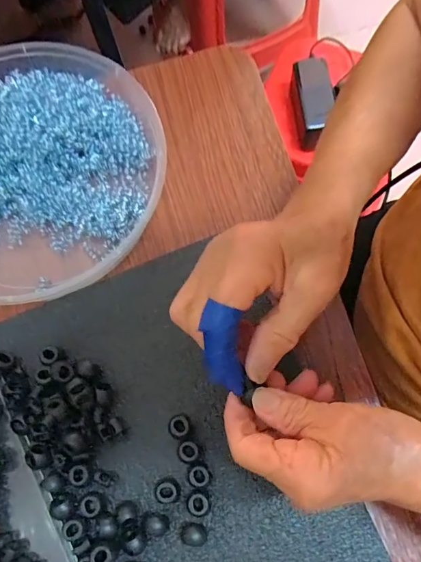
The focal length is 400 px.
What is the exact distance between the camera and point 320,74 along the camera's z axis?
72.5 cm

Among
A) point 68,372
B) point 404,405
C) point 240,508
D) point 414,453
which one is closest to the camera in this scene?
point 414,453

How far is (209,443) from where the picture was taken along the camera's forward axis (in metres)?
0.267

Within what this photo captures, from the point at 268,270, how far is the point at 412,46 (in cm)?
21.5

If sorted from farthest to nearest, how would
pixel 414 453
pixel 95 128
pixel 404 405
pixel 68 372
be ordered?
pixel 95 128 > pixel 404 405 > pixel 68 372 > pixel 414 453

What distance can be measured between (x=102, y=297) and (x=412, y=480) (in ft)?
0.836

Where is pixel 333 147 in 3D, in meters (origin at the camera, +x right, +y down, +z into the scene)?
(0.082, -0.081, 0.286)

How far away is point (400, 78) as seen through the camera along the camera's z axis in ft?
1.002

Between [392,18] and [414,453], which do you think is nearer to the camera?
[414,453]

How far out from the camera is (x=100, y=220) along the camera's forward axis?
13.91 inches

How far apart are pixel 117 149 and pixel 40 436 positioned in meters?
0.248

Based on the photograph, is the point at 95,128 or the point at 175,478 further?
the point at 95,128

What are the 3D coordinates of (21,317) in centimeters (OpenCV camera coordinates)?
(-15.2, 3.5, 32.6)

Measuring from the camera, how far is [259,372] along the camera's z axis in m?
0.218

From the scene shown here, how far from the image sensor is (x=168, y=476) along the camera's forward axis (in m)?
0.264

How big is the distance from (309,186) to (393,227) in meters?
0.158

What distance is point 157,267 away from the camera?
1.094ft

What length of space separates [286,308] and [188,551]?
18.2 cm

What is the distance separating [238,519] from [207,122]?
0.342 m

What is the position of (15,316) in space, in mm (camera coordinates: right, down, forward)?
(-157, 35, 326)

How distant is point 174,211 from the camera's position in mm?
368

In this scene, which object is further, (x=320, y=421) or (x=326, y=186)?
(x=326, y=186)

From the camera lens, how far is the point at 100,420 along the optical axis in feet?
0.898
